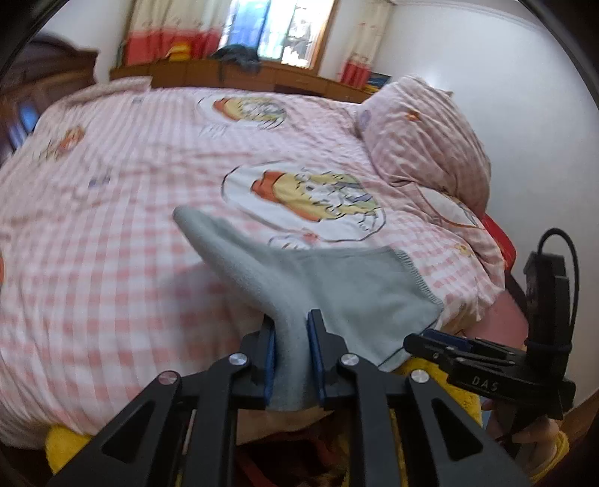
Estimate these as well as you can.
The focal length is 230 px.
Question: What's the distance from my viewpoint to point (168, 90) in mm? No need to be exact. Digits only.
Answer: 877

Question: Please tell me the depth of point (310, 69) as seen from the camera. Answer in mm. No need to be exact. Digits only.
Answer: 2139

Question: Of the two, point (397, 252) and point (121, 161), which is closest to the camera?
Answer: point (397, 252)

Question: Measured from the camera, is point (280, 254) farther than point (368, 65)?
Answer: nope

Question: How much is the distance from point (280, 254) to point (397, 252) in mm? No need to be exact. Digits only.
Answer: 182

